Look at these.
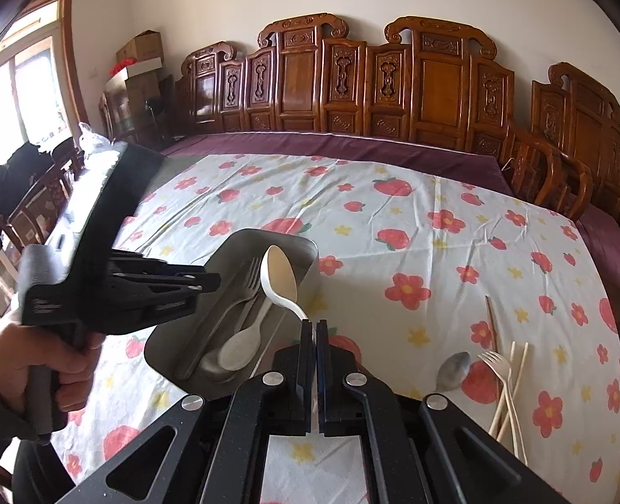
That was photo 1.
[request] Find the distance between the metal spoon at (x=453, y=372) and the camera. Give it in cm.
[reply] 21.0
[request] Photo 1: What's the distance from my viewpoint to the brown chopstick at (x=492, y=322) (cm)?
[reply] 24.4
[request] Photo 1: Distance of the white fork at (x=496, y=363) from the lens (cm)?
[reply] 20.5
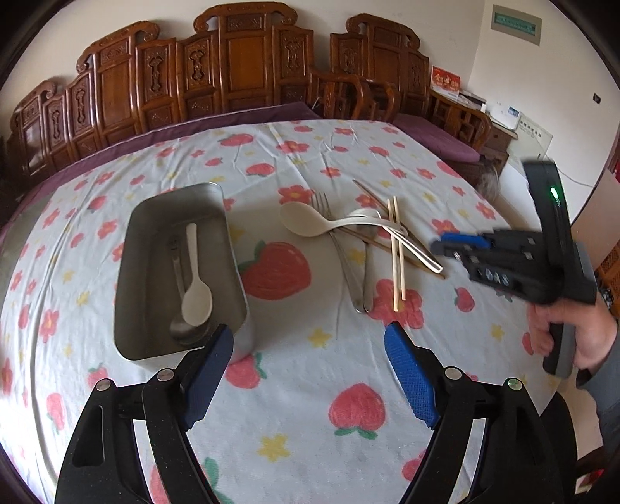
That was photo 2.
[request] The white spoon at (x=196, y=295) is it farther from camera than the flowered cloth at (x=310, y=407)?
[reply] Yes.
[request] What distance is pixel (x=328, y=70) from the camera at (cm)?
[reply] 99.8
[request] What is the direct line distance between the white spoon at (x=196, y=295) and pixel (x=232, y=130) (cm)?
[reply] 48.0
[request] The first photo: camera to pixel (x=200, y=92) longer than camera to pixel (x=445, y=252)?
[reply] Yes.
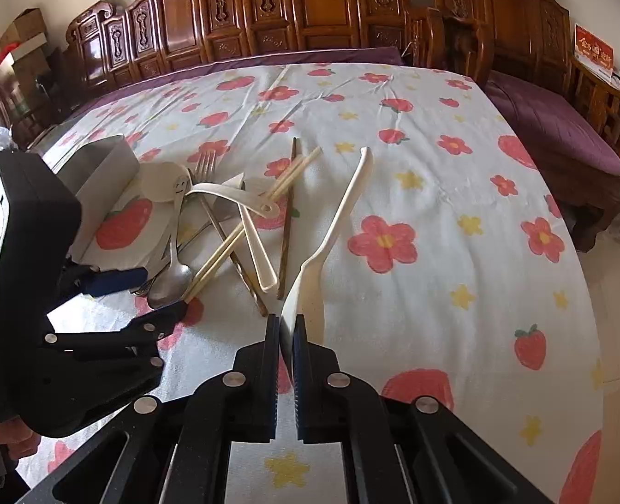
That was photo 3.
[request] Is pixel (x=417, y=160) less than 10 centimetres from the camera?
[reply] No.
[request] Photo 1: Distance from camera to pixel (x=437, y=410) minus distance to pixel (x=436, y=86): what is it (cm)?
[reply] -80.5
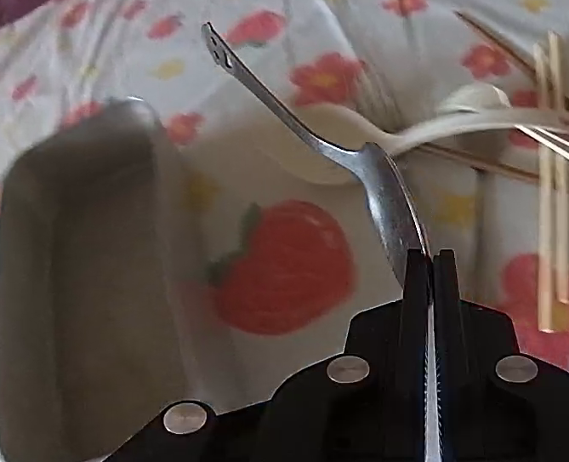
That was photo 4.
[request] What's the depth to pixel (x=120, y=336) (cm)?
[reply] 28.7
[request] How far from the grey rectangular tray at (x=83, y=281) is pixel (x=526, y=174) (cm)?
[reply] 27.0
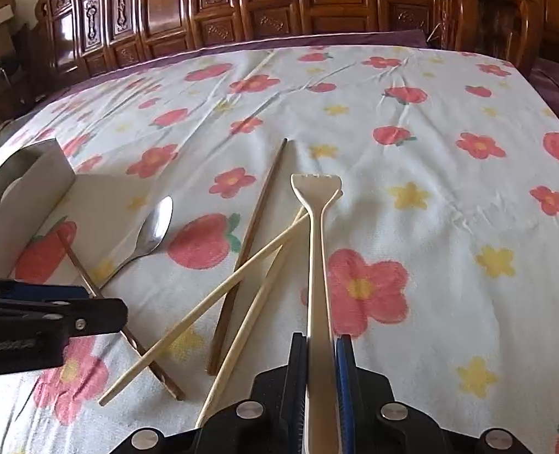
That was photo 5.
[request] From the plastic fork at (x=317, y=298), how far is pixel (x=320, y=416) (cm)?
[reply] 4.9
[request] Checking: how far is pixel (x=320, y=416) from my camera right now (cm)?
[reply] 9.7
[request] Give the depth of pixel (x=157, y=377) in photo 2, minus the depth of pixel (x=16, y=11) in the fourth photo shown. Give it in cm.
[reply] -85.3
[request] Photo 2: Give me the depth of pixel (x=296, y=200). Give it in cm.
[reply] 34.1
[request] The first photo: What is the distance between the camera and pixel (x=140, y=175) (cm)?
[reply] 10.8
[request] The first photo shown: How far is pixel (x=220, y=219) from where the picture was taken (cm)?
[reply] 45.4
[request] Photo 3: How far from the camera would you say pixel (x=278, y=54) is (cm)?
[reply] 95.3
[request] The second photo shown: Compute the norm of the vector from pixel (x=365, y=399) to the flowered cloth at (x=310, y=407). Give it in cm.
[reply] 4.8
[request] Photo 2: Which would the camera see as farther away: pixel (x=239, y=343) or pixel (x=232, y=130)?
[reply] pixel (x=232, y=130)
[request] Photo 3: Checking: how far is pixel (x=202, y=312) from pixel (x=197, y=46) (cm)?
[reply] 138.7
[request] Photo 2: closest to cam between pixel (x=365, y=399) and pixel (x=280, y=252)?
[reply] pixel (x=365, y=399)
